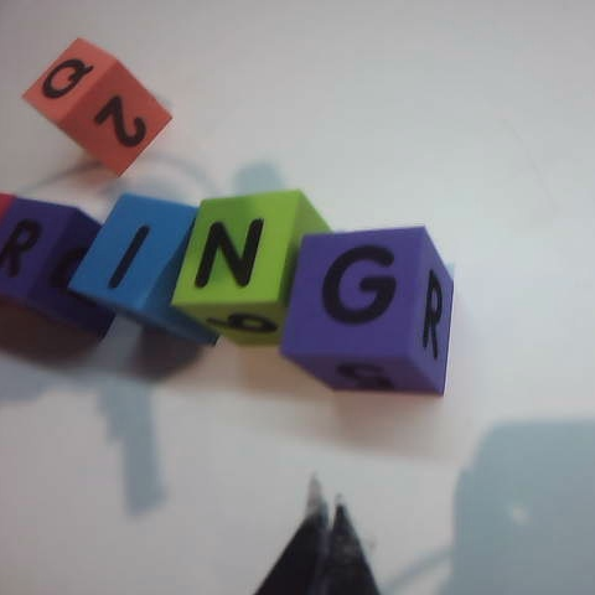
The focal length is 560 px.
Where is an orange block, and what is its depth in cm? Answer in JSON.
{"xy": [92, 98], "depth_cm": 32.3}
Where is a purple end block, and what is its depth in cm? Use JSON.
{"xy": [367, 325], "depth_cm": 19.6}
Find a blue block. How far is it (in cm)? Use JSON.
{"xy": [128, 272], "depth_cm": 24.7}
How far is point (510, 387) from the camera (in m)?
0.221
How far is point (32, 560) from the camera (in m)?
0.260
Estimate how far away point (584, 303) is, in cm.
22.6
